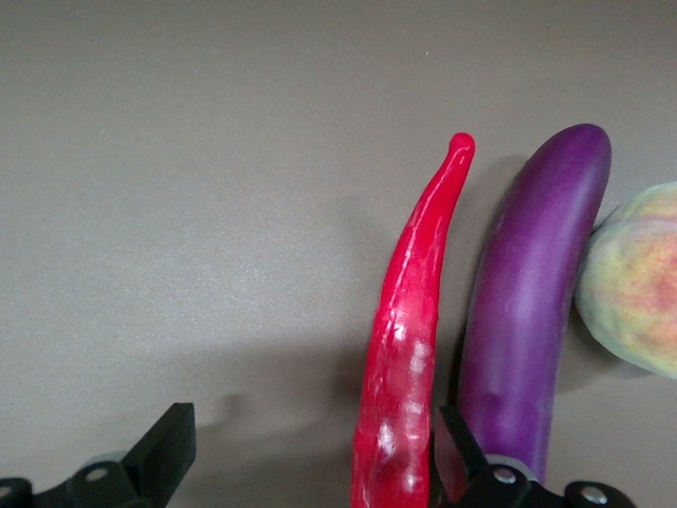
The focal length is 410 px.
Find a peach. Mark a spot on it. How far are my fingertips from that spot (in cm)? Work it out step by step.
Where the fingertips would meet: at (316, 413), depth ~ 16.4 cm
Peach: at (635, 280), depth ~ 14.8 cm
Forward = object depth - fingertip depth = 14.8 - 16.4 = -1.6 cm
Right of the fingertips ~ 11.7 cm
Down from the fingertips ~ -5.4 cm
Straight-line distance = sqrt(forward**2 + right**2 + down**2) = sqrt((-1.6)**2 + 11.7**2 + (-5.4)**2) = 13.0 cm
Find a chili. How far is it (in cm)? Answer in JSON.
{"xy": [418, 319], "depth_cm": 16.6}
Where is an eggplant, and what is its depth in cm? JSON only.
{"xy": [529, 297], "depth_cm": 16.1}
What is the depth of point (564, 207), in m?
0.17
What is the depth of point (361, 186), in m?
0.20
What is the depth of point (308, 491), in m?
0.17
